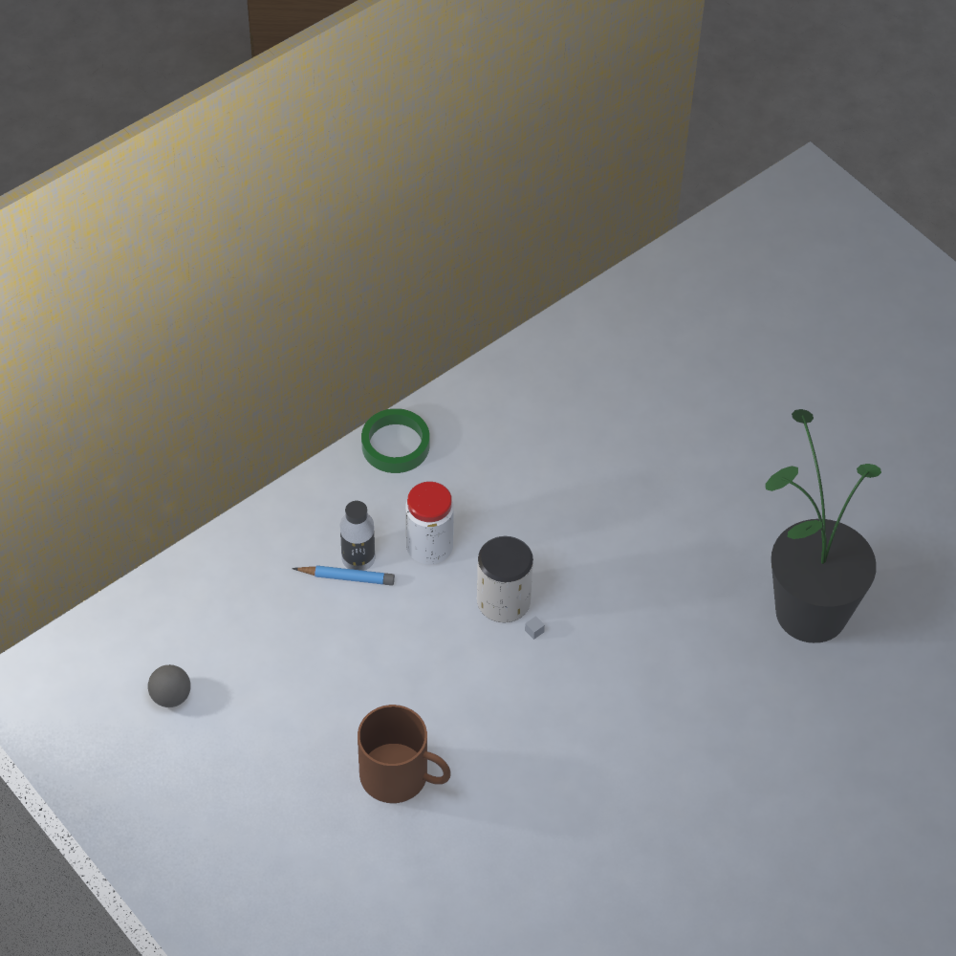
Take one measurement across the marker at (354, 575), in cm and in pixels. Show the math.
Real span ~ 14.3 cm
Opposite edges: (292, 568), (394, 580)
Apparent span = sqrt((394 - 292)**2 + (580 - 568)**2) = 103 px
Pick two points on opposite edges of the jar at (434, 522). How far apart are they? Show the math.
Real span ~ 6.2 cm
Opposite edges: (406, 522), (452, 522)
Apparent span = 452 - 406 = 46 px
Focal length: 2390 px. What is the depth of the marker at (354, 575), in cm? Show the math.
Depth = focal length * real span / apparent span = 2390 * 14.3 / 103 = 331.8 cm
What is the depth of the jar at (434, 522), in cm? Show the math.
Depth = focal length * real span / apparent span = 2390 * 6.2 / 46 = 322.1 cm
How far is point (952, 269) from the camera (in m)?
3.641
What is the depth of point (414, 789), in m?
3.088
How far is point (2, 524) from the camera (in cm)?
351.6
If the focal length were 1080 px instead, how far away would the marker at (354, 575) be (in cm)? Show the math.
Depth = focal length * real span / apparent span = 1080 * 14.3 / 103 = 149.9 cm
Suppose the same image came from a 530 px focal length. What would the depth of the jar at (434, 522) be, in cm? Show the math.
Depth = focal length * real span / apparent span = 530 * 6.2 / 46 = 71.4 cm
